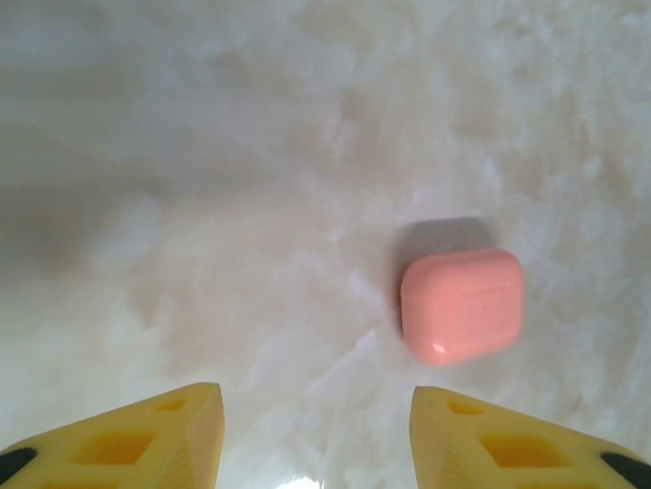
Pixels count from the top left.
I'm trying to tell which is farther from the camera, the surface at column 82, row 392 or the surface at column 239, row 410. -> surface at column 239, row 410
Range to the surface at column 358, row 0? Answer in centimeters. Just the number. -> 16.7
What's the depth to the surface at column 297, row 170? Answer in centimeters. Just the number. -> 15.7
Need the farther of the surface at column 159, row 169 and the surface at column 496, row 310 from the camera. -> surface at column 496, row 310
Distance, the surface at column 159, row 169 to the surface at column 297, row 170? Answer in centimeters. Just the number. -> 4.7
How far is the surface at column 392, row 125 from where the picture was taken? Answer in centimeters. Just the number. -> 17.7
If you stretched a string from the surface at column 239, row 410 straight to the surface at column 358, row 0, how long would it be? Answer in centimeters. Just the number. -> 15.7
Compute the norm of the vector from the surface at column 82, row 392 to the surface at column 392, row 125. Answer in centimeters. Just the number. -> 14.4
